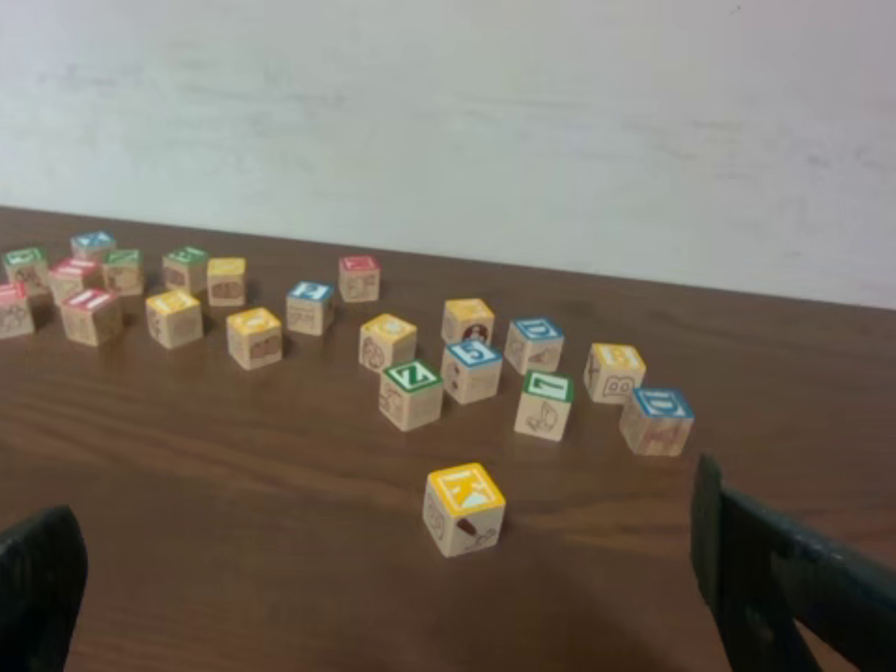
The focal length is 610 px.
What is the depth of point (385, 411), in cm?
39.4
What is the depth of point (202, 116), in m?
0.59
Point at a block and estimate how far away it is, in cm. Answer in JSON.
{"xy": [463, 497], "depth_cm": 29.6}
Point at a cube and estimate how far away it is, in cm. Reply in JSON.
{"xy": [546, 400], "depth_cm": 37.1}
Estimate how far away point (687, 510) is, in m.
0.34
